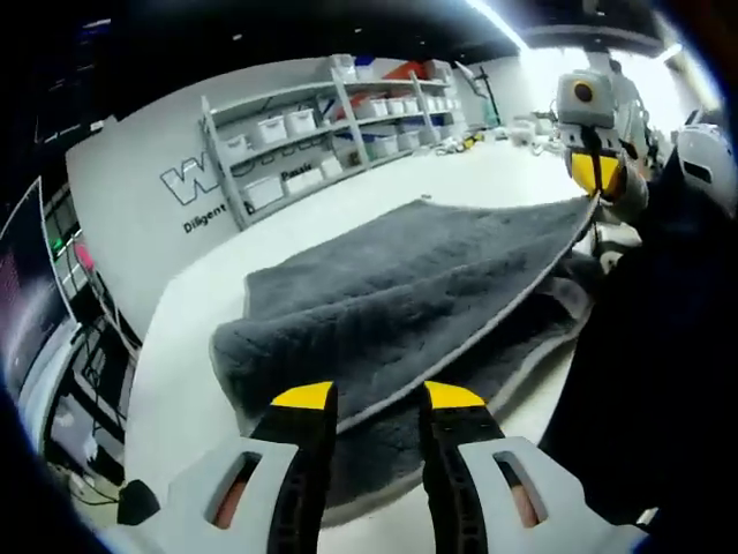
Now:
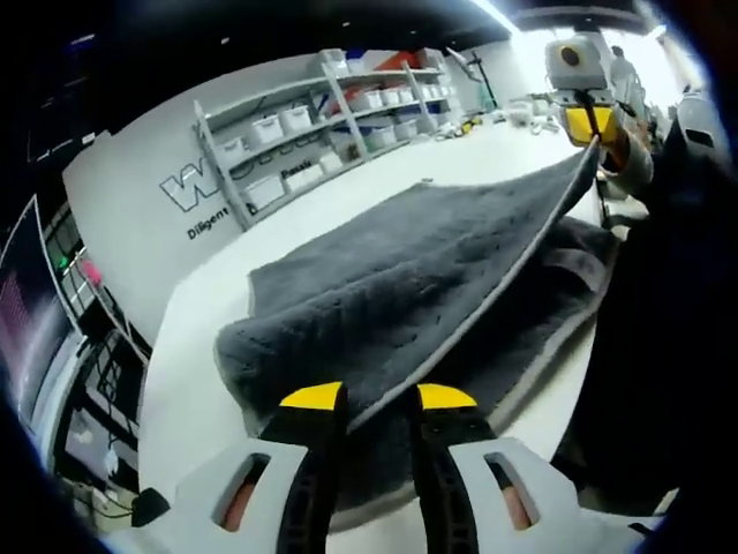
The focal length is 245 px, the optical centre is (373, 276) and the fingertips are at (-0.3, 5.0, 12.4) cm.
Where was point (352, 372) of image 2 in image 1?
[341, 380]
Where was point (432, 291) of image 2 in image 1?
[421, 318]
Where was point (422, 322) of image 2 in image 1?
[409, 345]
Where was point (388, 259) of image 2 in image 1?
[383, 273]
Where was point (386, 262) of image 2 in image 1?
[382, 276]
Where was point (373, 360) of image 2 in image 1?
[362, 371]
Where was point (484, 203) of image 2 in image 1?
[481, 226]
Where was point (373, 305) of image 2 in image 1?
[365, 322]
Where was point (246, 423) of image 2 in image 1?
[238, 420]
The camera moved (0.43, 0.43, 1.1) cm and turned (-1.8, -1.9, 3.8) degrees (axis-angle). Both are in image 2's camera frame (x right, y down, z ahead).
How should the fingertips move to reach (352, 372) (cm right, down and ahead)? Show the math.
In image 1: (341, 380)
Lens distortion: small
Corrected for the turn = (341, 380) rotated by (1.8, 1.9, -3.8) degrees = (356, 372)
Shift in x = 356 − 352 = 4 px, too small to triangulate
Depth ≈ 13.5 cm
Right of the camera ≈ -1.2 cm
Down from the camera ≈ 5.6 cm
From the fingertips = (right, down, depth) − fingertips = (-1.2, 5.6, 13.5) − (-0.3, 5.0, 12.4) = (-0.9, 0.6, 1.1) cm
If I closed now, would that point be between the fingertips? maybe
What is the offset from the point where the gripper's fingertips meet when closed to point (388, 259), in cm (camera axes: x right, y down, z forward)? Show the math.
In image 1: (383, 273)
Lens distortion: small
Corrected for the turn = (383, 273) rotated by (1.8, 1.9, -3.8) degrees = (391, 264)
Shift in y = 264 − 259 = 5 px, too small to triangulate
Depth ≈ 23.2 cm
Right of the camera = (x − centre x) × depth / focal length = (388 − 373) × 23.2 / 245 = 1.4 cm
Down from the camera = (y − centre y) × depth / focal length = (259 − 276) × 23.2 / 245 = -1.6 cm
From the fingertips = (right, down, depth) − fingertips = (1.4, -1.6, 23.2) − (-0.3, 5.0, 12.4) = (1.7, -6.6, 10.8) cm
If I closed now, would that point be between the fingertips? no
